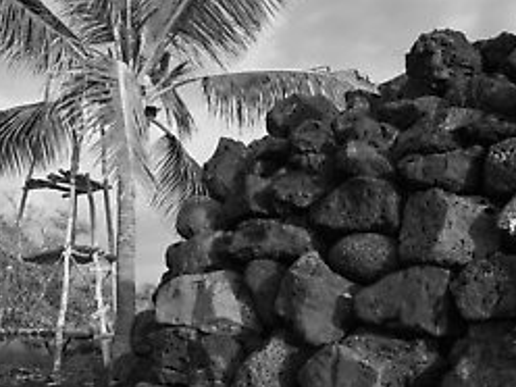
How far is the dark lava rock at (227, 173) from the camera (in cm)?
483.4
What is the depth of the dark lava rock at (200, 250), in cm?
446.5
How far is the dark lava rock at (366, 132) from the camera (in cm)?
418.0
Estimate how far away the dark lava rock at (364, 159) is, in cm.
397.1
